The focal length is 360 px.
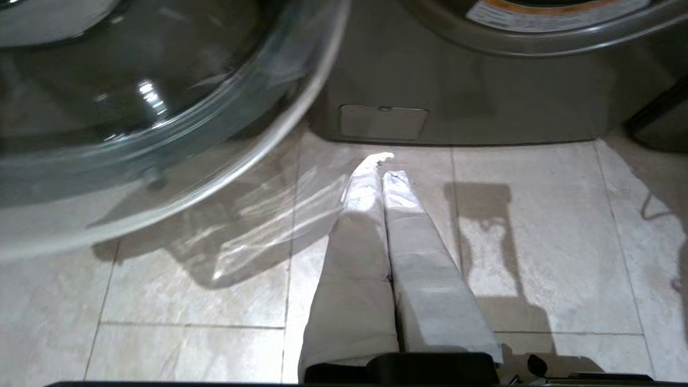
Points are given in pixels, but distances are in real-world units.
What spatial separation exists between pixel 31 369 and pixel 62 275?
0.414 feet

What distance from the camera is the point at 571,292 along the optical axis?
668mm

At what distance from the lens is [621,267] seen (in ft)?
2.319

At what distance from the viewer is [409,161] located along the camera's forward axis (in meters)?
0.718

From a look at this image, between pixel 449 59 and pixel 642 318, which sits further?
pixel 642 318

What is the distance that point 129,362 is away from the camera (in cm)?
50.7

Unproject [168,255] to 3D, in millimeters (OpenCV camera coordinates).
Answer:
(-280, 99, 573)

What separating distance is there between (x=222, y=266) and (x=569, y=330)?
61.5 centimetres

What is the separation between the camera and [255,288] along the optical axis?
1.887ft

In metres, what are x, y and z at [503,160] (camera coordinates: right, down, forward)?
(0.339, -0.071, 0.767)

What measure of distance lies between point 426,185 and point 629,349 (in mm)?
469

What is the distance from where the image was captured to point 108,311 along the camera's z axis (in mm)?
527

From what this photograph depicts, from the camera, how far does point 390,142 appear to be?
27.25 inches

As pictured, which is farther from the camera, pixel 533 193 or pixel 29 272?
pixel 533 193

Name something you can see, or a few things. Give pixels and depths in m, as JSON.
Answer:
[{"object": "tiled floor", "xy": [546, 259], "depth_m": 0.685}]

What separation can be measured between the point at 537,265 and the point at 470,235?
14.1 centimetres

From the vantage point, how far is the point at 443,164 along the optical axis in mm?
730

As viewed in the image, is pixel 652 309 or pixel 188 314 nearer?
pixel 188 314
